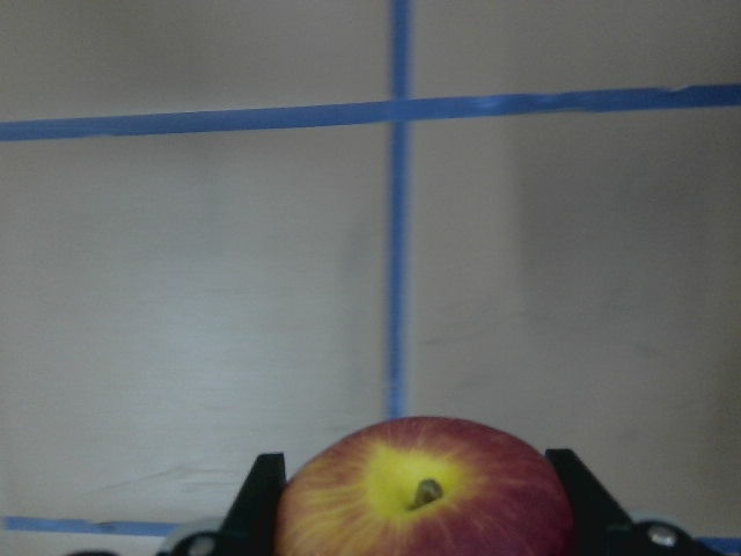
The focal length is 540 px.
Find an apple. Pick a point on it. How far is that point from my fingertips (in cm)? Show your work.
Where the fingertips would meet: pixel (412, 472), depth: about 16.0 cm
Apple: pixel (410, 485), depth: about 13.5 cm
Forward = object depth - fingertip depth = 13.5 - 16.0 = -2.5 cm
Right of the fingertips: about -0.2 cm
Down from the fingertips: about -0.6 cm
Distance = sqrt(forward^2 + right^2 + down^2) = sqrt((-2.5)^2 + (-0.2)^2 + (-0.6)^2) = 2.6 cm
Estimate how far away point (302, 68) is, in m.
0.266
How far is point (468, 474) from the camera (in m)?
0.131
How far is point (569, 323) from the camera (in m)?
0.283
